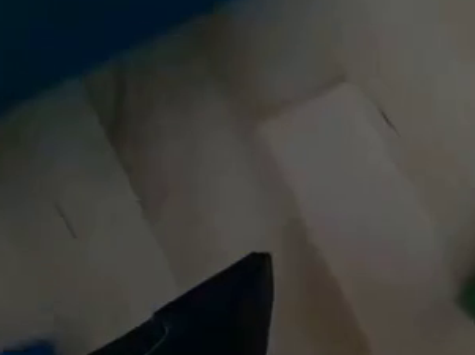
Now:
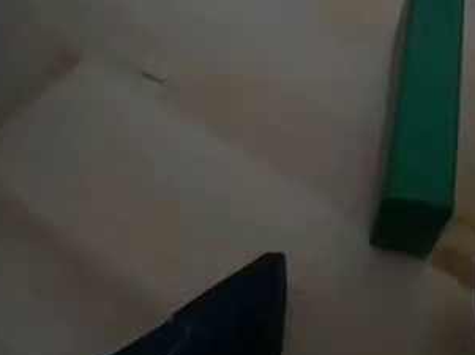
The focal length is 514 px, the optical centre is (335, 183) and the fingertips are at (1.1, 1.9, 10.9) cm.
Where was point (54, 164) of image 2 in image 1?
[307, 157]
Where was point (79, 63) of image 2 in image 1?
[344, 83]
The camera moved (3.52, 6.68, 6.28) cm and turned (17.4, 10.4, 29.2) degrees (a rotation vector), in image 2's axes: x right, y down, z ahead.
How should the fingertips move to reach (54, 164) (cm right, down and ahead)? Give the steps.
Same point in image 1: (307, 157)
Lens distortion: small
With the camera's turn undone = (307, 157) rotated by (-17.4, -10.4, -29.2) degrees = (243, 354)
Parallax in y = 354 − 164 = 190 px
Pixels from centre = 354 − 183 = 171 px
Depth = (focal length × move down − pixels from centre × move ahead) / parallax = (514 × 6.68 − 171 × 6.28) / 190 = (3433.52 − 1073.88) / 190 = 2359.64 / 190 = 12.4 cm
Right of the camera = (x − centre x) × depth / focal length = (54 − 335) × 12.4 / 514 = -6.8 cm
Down from the camera = (y − centre y) × depth / focal length = (164 − 183) × 12.4 / 514 = -0.5 cm
Offset = (right, down, depth) − fingertips = (-6.8, -0.5, 12.4) − (1.1, 1.9, 10.9) = (-7.9, -2.4, 1.5) cm
Between the fingers? no
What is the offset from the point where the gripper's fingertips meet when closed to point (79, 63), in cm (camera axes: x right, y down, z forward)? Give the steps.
Same point in image 1: (344, 83)
Lens distortion: small
With the camera's turn undone = (344, 83) rotated by (-17.4, -10.4, -29.2) degrees = (242, 266)
Parallax in y = 266 − 63 = 203 px
Pixels from centre = 266 − 183 = 83 px
Depth = (focal length × move down − pixels from centre × move ahead) / parallax = (514 × 6.68 − 83 × 6.28) / 203 = (3433.52 − 521.24) / 203 = 2912.28 / 203 = 14.3 cm
Right of the camera = (x − centre x) × depth / focal length = (79 − 335) × 14.3 / 514 = -7.1 cm
Down from the camera = (y − centre y) × depth / focal length = (63 − 183) × 14.3 / 514 = -3.3 cm
Offset = (right, down, depth) − fingertips = (-7.1, -3.3, 14.3) − (1.1, 1.9, 10.9) = (-8.2, -5.2, 3.4) cm
Between the fingers? no
